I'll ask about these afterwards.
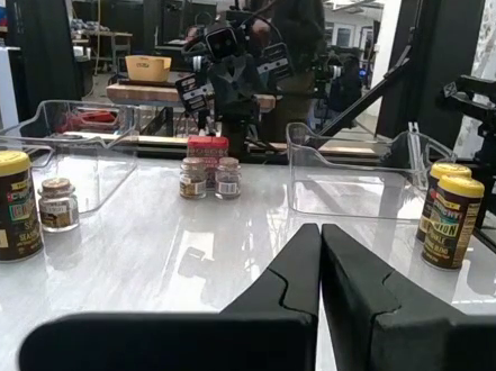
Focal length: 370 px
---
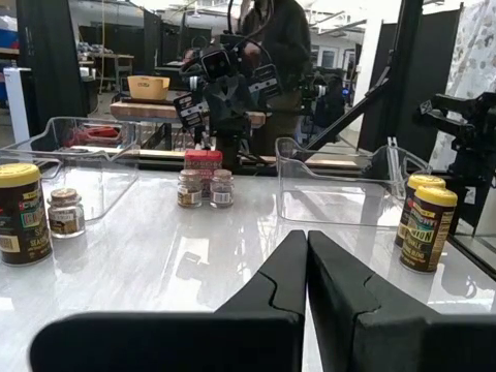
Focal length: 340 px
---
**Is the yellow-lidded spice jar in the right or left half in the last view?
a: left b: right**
b: right

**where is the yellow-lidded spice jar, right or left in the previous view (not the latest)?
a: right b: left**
a: right

